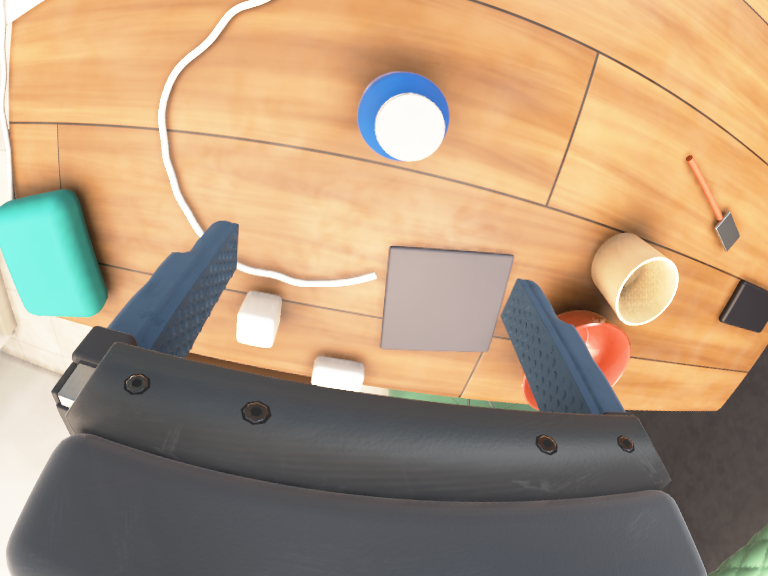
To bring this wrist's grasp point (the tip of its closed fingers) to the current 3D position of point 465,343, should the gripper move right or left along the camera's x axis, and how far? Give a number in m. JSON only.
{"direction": "right", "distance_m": 0.082}

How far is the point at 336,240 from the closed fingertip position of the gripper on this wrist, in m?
0.179

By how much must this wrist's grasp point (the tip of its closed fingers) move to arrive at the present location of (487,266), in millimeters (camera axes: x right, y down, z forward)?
(92, -12, 182)

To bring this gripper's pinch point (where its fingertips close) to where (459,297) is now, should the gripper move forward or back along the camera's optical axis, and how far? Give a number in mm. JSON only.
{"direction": "forward", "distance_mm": 198}

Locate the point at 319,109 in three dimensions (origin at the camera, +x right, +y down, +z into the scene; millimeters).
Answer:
(-47, -131, 268)

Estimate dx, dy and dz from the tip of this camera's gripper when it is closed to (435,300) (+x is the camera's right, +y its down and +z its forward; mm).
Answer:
(48, 17, 199)

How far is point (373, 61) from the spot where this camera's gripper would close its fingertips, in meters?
0.183

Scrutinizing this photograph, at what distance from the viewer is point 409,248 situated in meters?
0.325

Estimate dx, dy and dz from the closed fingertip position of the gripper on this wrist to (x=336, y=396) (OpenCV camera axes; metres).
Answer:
(-0.006, 0.024, -0.088)

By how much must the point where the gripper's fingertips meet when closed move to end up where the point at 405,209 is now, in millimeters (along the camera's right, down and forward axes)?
(19, -57, 159)

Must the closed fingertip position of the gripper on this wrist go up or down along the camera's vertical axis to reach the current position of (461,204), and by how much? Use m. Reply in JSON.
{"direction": "up", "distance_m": 0.061}

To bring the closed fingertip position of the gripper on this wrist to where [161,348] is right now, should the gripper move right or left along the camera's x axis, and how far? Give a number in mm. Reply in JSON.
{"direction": "left", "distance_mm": 51}

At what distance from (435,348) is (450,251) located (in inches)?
4.12

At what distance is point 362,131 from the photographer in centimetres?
20.6

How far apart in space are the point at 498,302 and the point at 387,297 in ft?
0.337

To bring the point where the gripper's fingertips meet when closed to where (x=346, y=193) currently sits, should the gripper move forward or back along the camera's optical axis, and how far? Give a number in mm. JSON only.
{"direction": "forward", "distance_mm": 151}

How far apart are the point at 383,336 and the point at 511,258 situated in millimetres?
138

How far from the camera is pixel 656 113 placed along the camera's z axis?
0.263 meters

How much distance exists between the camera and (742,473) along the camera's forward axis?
60.3 cm

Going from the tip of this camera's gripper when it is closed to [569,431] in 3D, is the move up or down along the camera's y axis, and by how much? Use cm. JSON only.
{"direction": "down", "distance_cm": 3.4}
